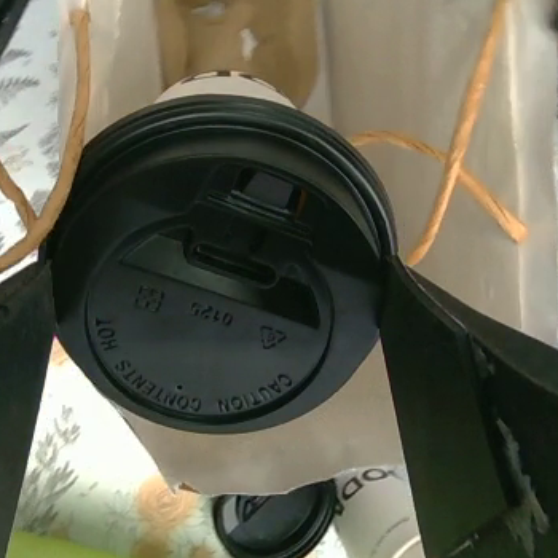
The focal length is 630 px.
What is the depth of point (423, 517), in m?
0.113
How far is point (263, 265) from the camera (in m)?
0.143
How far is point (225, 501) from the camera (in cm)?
43.8
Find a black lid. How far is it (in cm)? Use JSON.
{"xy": [268, 531], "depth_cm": 45.3}
